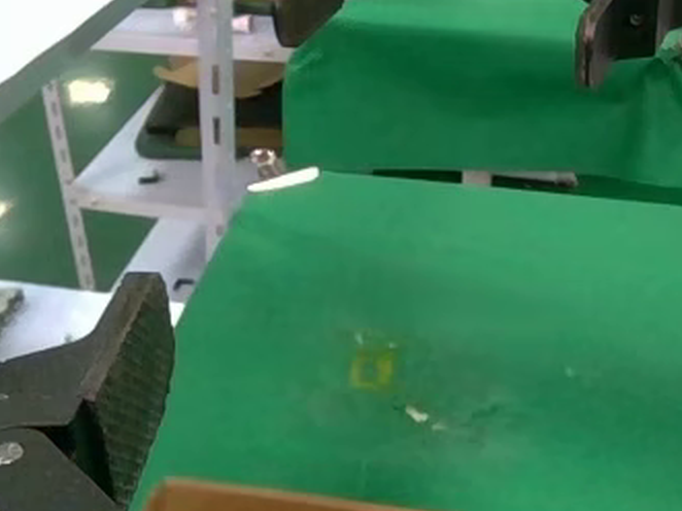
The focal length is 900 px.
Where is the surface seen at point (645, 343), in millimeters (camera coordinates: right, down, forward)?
(245, 70, 709)

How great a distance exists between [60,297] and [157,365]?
0.82m

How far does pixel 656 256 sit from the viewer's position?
0.81 metres

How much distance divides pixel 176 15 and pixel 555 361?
1.10 meters

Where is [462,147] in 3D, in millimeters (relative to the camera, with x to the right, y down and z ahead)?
(187, -165, 1357)

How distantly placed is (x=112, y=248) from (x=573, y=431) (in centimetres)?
164.9

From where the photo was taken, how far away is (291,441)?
0.62 m

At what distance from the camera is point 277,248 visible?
0.80 meters

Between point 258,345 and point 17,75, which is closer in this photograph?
point 17,75

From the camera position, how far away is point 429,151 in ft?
4.49

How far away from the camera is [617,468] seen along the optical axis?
0.60 m

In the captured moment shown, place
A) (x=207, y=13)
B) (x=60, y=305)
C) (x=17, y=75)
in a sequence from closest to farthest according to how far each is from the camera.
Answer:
(x=17, y=75)
(x=207, y=13)
(x=60, y=305)

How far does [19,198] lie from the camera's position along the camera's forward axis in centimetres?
225.3

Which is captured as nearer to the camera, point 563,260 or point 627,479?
point 627,479

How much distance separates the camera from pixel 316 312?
73.2 centimetres

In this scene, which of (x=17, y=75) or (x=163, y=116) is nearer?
(x=17, y=75)

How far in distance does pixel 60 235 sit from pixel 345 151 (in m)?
0.99

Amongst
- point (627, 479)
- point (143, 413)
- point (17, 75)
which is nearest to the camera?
point (143, 413)

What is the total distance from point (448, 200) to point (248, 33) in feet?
2.38

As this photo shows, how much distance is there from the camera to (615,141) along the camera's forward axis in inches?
51.91

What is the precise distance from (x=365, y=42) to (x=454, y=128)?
18.6 cm

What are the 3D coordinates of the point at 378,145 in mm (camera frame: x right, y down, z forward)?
(59, -170, 1378)

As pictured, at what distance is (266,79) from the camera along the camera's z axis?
1560 mm
